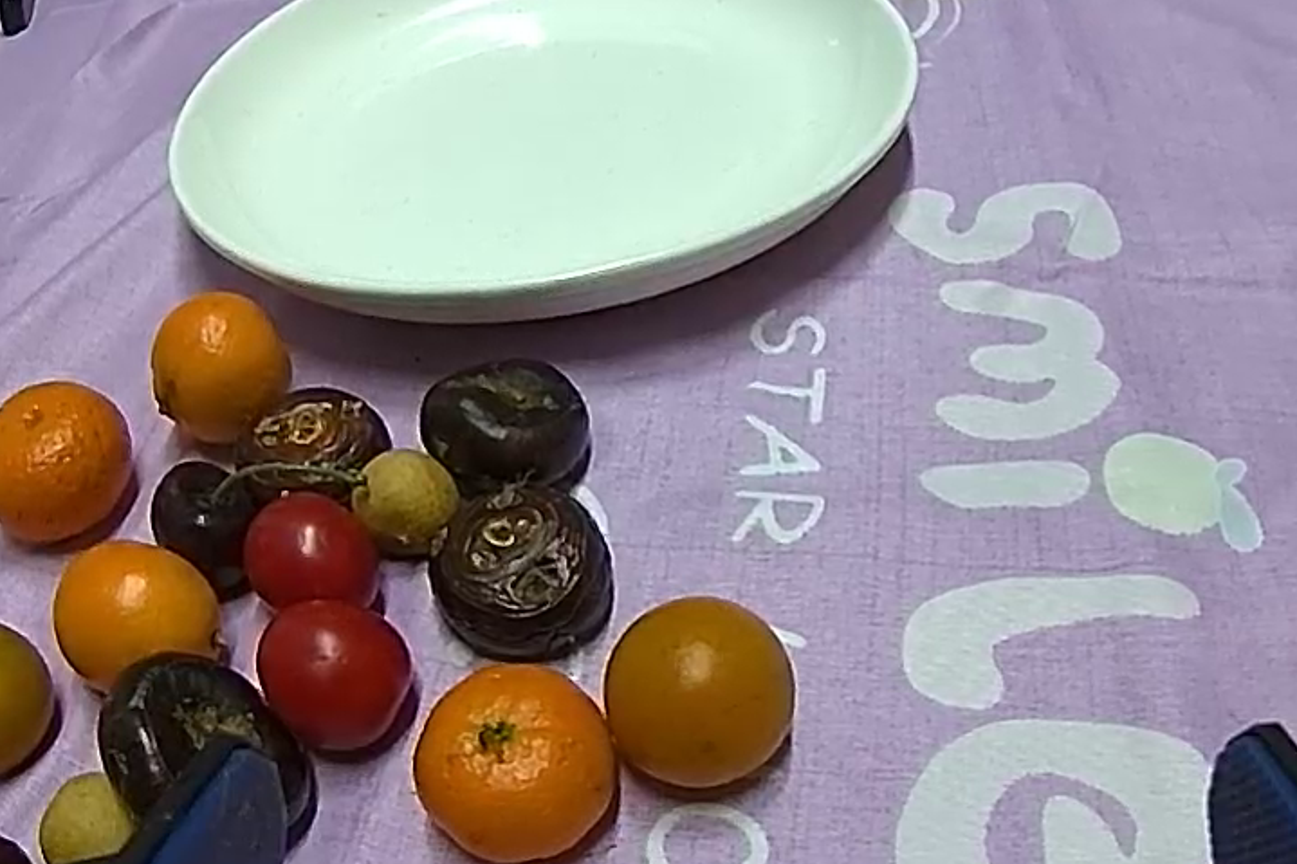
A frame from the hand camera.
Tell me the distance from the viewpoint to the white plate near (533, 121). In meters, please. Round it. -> About 0.38 m.
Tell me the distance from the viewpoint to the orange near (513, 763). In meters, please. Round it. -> About 0.19 m.
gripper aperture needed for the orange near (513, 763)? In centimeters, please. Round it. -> About 4 cm.
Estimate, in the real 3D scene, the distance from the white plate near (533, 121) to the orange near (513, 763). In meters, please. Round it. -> About 0.26 m.
